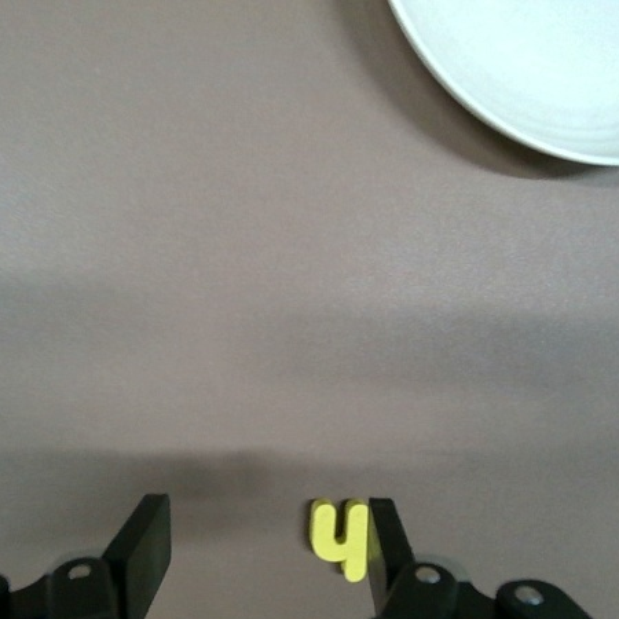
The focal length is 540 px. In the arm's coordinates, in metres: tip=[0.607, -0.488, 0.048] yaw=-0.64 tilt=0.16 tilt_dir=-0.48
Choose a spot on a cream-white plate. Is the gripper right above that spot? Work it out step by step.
Cream-white plate: pixel (592, 81)
Where the gripper would land: (255, 479)
Error right in the image ≈ 0.145 m
Error up in the image ≈ 0.163 m
Image right, in the arm's axes = (cos(yaw), sin(yaw)) = (cos(-0.64), sin(-0.64)) = (0.802, -0.597)
Image up, in the arm's axes = (-sin(yaw), cos(yaw)) = (0.597, 0.802)
Move = error right * image right + error up * image up = 0.145 * (0.802, -0.597) + 0.163 * (0.597, 0.802) = (0.214, 0.044) m
Target = tip + move = (0.607, -0.488) + (0.214, 0.044) = (0.821, -0.444) m
Length of the move = sqrt(0.214^2 + 0.044^2) = 0.218 m
Lined up (within 0.02 m)? 0.218 >= 0.02, so no
